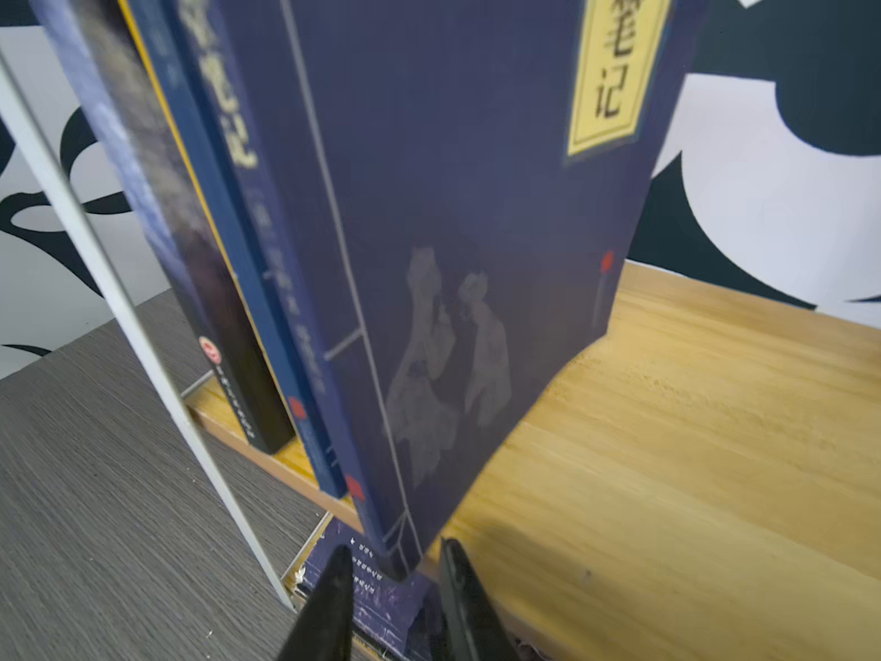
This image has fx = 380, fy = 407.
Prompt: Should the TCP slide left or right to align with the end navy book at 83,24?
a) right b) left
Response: b) left

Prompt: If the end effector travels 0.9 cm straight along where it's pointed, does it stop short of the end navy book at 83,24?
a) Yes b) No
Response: a) Yes

